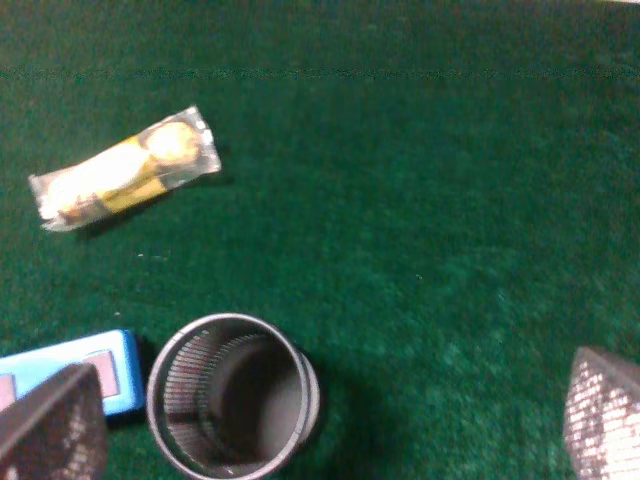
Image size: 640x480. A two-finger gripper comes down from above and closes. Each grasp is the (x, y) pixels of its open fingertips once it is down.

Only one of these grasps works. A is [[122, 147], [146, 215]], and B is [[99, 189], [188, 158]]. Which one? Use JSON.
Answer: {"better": "A", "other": "too_narrow"}

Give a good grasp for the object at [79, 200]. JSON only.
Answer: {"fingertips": [[129, 127], [148, 228]]}

